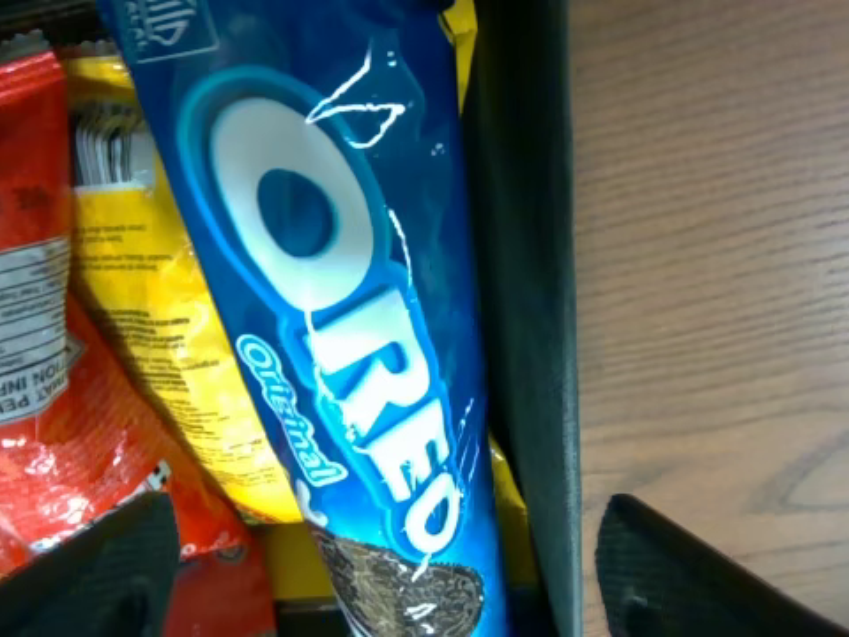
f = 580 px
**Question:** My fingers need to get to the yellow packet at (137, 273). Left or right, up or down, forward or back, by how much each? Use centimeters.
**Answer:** left: 5.1, up: 2.8, forward: 4.2

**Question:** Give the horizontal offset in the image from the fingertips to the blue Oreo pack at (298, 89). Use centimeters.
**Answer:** left: 0.9

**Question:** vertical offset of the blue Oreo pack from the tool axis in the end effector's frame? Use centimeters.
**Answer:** up: 6.7

